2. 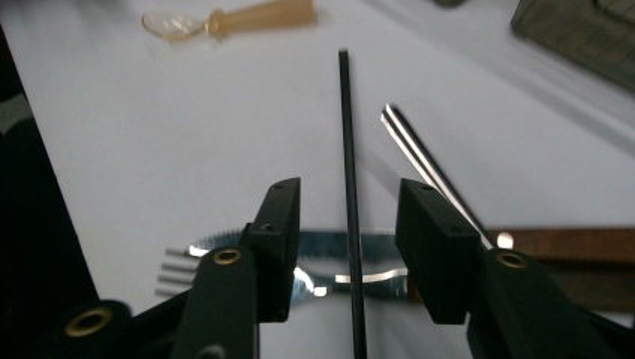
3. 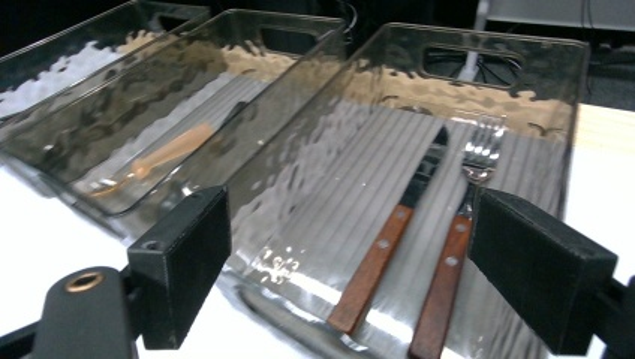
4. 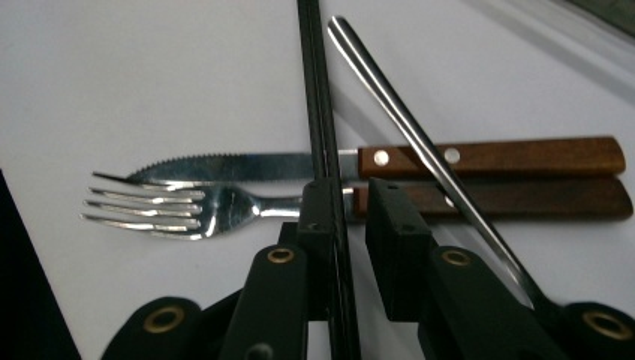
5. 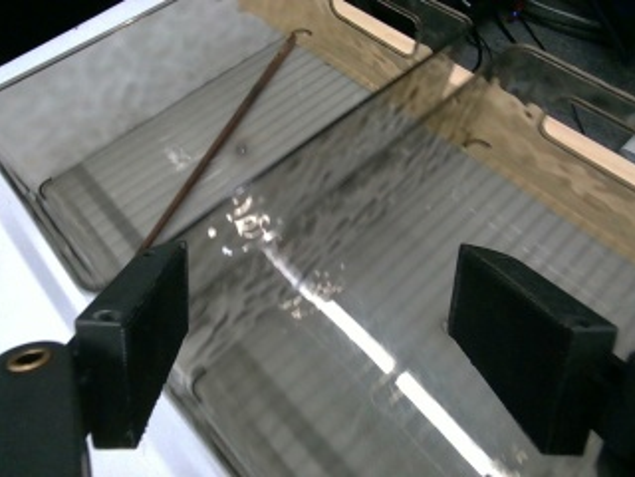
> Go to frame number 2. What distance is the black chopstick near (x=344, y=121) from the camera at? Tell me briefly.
183 mm, roughly.
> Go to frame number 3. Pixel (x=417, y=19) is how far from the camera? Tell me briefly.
I'd say 1435 mm.
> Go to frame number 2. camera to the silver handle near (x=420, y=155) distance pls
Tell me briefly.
167 mm.
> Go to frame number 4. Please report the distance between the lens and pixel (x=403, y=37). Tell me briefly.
I'd estimate 167 mm.
